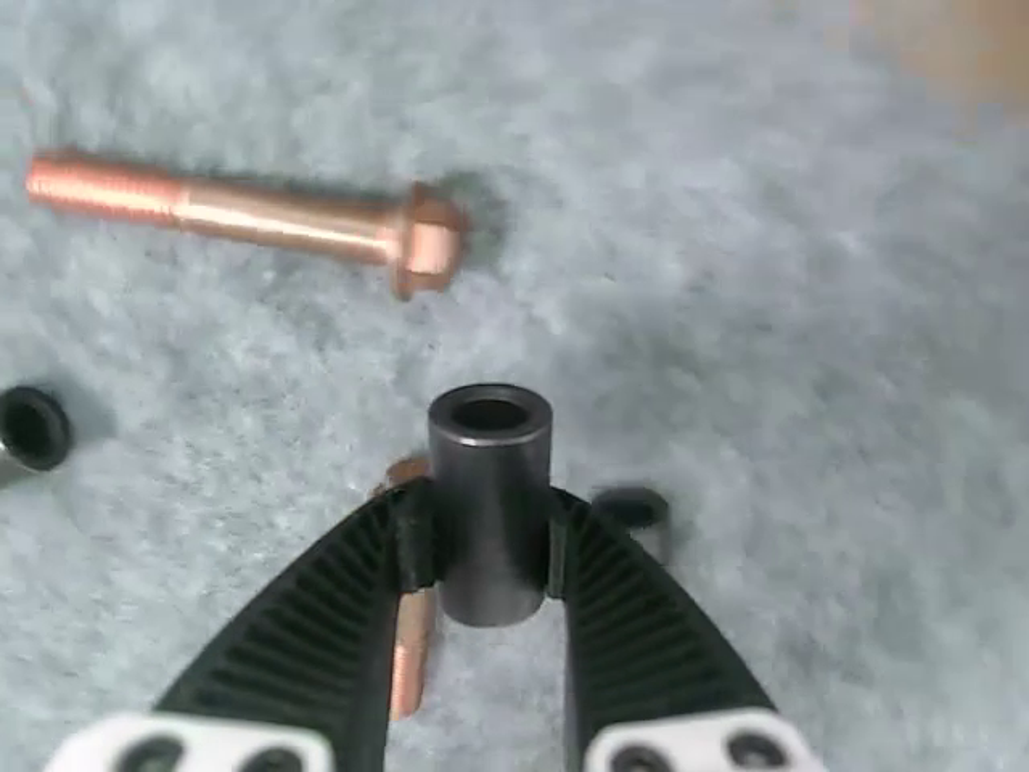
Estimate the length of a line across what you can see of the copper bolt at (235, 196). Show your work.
True span ≈ 7.6 cm
Edges: (49, 149), (462, 254)
Span in pixels = sqrt((462 - 49)^2 + (254 - 149)^2) = 426 px
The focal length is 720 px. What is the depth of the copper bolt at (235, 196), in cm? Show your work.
Distance = focal length * true span / span in pixels = 720 * 7.6 / 426 = 12.8 cm
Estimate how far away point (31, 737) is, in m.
0.196
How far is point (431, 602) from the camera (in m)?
0.166
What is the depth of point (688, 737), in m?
0.076
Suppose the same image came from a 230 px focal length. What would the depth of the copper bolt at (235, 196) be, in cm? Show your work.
Distance = focal length * true span / span in pixels = 230 * 7.6 / 426 = 4.1 cm
